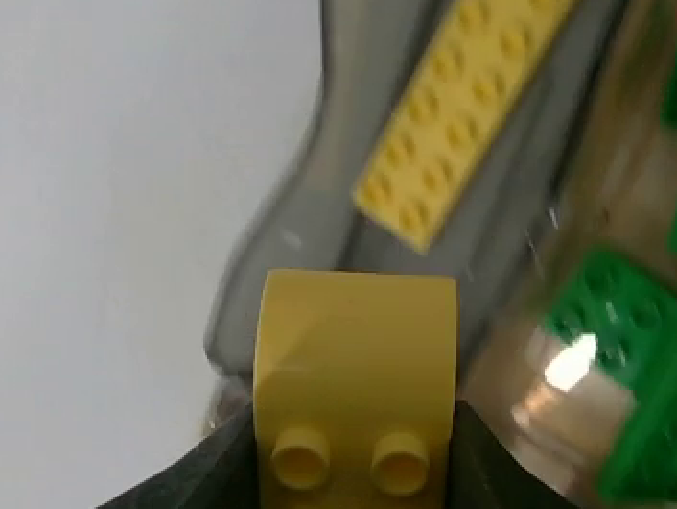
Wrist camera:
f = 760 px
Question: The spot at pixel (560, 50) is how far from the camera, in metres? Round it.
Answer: 0.24 m.

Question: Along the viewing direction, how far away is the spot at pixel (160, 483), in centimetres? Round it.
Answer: 10 cm.

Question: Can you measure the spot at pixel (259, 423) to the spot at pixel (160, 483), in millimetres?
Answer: 26 mm.

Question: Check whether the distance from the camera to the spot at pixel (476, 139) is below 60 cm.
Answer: Yes.

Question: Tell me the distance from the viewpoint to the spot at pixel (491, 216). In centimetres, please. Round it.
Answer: 26 cm.

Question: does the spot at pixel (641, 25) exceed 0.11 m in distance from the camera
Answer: Yes.

